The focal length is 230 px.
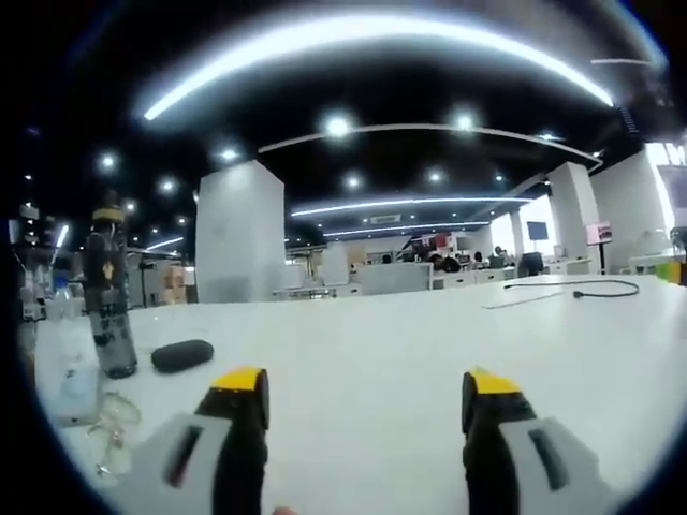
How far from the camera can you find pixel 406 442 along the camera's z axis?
0.114 meters

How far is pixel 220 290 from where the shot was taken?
2.414 meters

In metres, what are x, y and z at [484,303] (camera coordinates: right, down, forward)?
(0.339, 0.107, 0.553)

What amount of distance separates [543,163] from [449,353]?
17.241 feet

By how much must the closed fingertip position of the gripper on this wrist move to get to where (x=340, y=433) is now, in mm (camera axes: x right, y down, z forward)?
(-13, 73, 6)

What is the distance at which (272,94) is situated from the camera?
1.884 metres

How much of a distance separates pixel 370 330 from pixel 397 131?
3286 millimetres

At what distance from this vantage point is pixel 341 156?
11.500 feet

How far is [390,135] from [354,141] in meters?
0.550

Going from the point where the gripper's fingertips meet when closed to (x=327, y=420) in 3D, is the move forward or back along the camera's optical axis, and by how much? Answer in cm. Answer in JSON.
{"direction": "forward", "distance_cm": 2.5}

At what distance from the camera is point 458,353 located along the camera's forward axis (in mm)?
260

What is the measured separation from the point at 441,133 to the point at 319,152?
1981 mm

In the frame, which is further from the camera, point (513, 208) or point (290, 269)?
point (513, 208)

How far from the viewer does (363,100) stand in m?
2.189

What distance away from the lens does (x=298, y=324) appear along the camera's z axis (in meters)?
0.552

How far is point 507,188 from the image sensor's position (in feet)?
14.961

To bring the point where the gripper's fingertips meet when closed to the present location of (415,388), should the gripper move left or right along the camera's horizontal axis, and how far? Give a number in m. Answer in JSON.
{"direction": "right", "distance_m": 0.055}

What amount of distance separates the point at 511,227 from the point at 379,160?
414.4 centimetres

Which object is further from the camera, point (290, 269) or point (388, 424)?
point (290, 269)

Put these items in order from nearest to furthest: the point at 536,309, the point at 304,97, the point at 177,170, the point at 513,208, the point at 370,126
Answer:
the point at 536,309
the point at 304,97
the point at 370,126
the point at 177,170
the point at 513,208

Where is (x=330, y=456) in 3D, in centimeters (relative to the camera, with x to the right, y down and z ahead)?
(-2.0, 12.3, 10.4)

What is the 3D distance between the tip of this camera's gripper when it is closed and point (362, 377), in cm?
13.1

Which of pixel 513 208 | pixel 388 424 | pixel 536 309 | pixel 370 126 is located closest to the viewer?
pixel 388 424

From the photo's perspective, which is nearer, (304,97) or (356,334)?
(356,334)

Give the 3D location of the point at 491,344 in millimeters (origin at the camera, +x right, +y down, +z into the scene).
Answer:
(181, 113, 265)

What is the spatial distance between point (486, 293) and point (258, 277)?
250.3 centimetres

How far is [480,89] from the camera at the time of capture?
1814 millimetres
